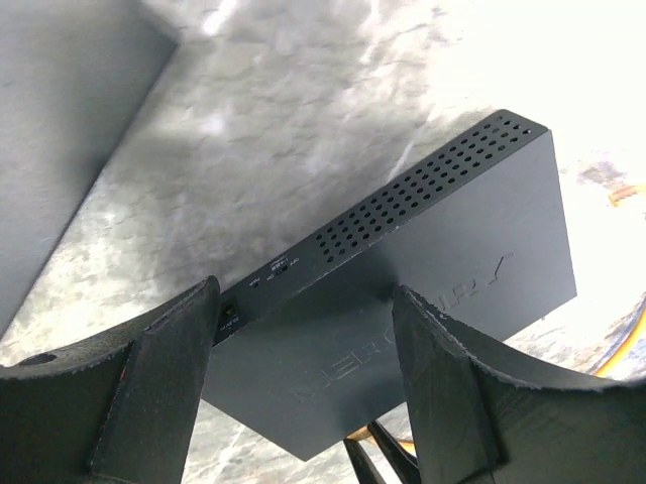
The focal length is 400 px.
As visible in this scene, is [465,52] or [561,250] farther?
[561,250]

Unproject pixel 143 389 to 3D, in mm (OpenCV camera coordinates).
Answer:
(-40, 33, 88)

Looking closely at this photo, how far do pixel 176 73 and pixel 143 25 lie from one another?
2.9 cm

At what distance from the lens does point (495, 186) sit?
0.138 metres

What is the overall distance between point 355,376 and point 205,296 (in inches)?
3.16

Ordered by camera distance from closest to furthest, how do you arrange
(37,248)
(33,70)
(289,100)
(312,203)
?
1. (33,70)
2. (37,248)
3. (289,100)
4. (312,203)

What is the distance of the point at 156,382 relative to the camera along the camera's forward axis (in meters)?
0.095

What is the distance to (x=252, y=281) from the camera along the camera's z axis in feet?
0.510

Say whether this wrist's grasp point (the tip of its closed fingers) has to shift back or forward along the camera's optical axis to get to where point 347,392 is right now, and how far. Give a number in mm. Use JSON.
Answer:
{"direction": "forward", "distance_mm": 30}

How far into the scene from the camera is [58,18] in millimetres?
80

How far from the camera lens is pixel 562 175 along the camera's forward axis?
17.7cm

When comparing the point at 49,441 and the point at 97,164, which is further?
the point at 97,164

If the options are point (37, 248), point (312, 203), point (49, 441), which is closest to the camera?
point (49, 441)

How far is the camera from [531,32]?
0.447 feet

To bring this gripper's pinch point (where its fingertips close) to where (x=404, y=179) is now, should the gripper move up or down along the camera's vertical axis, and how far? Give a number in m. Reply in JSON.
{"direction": "up", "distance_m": 0.042}

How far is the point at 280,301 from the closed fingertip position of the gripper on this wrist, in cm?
1.2

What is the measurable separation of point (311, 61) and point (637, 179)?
0.579ft

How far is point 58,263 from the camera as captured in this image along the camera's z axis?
134 mm

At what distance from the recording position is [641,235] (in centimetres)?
21.9

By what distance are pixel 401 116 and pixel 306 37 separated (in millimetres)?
43

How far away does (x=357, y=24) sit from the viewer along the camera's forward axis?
12.0 centimetres

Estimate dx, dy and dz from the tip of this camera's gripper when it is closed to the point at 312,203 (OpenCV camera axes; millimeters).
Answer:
(2, -33, 0)

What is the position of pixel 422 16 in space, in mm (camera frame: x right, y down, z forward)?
(32, -72, 123)

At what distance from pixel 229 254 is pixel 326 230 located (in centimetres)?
3.8

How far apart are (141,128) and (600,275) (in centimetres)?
25.0

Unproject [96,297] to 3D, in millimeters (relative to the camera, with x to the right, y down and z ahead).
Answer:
(-83, 20, 145)

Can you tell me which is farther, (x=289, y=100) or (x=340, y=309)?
(x=340, y=309)
